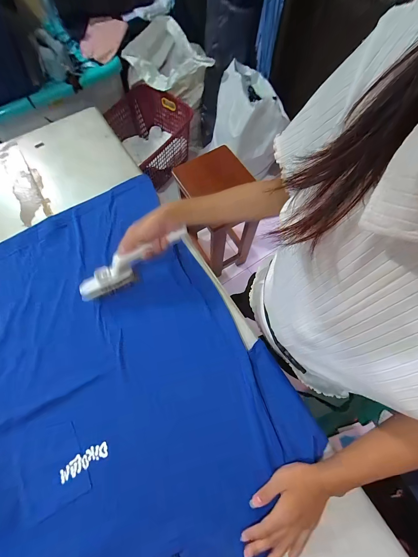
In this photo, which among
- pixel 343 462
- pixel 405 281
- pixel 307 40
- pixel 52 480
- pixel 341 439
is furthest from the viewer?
pixel 307 40

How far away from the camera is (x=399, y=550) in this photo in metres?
0.325

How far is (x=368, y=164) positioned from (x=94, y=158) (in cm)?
60.8

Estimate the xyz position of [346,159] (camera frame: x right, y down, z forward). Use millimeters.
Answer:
(105, -91, 178)

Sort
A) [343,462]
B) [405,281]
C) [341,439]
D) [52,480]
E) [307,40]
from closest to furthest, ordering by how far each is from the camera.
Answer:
[405,281]
[343,462]
[52,480]
[341,439]
[307,40]

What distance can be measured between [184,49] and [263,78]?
1.466 feet

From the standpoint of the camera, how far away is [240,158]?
1189 millimetres

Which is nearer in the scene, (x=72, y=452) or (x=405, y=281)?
(x=405, y=281)

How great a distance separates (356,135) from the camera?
17.1cm

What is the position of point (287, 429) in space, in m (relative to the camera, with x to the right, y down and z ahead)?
(0.127, 0.245, 0.379)

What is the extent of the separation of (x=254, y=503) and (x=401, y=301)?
14.09 inches

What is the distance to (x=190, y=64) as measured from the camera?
117.7 cm

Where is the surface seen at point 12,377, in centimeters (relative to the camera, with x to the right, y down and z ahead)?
(-33.4, 16.9, 39.7)

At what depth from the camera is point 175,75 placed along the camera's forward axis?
1187 millimetres

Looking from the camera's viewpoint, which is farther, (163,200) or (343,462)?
(163,200)

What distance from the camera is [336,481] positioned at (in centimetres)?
31.2

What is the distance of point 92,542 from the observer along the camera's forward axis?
0.337m

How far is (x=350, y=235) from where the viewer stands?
0.189 metres

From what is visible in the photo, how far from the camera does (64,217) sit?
489mm

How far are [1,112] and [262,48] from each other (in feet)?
4.317

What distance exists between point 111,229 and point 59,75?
1286mm

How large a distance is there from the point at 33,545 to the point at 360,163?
1.979 feet

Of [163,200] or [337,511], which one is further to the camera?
[163,200]
